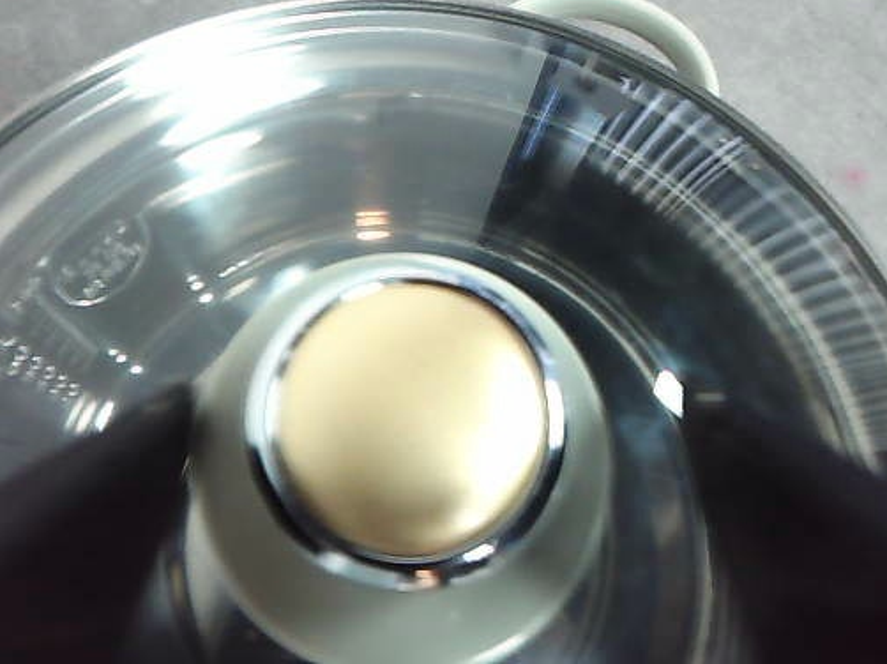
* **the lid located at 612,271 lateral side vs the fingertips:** Right.
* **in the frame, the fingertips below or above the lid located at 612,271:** Below.
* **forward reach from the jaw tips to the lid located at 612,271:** 85 millimetres.
